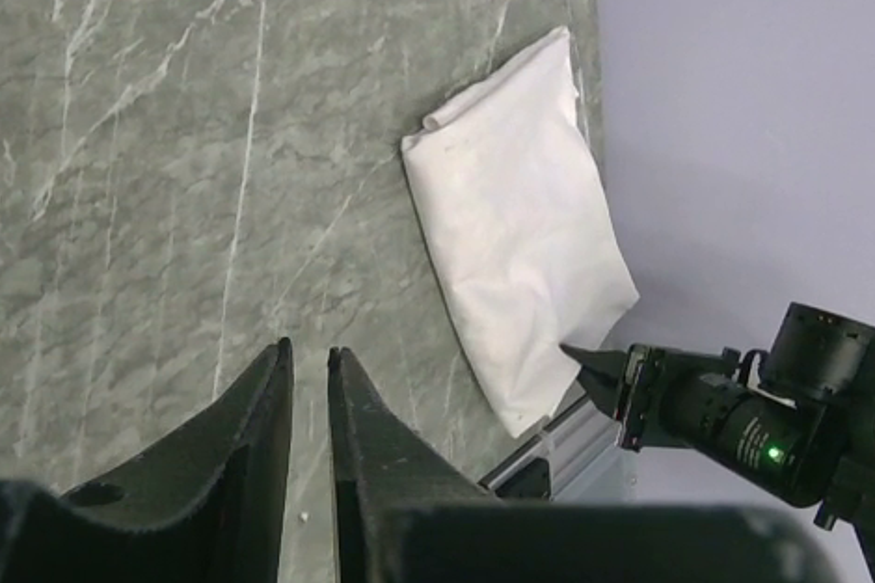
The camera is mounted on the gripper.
Query: How far is the white cloth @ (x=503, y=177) displaced sideways from the gripper fingers?
Result: right 12.4 centimetres
Query: Looking down the gripper's axis, how far ahead of the tips is the white cloth?
Result: 31.9 centimetres
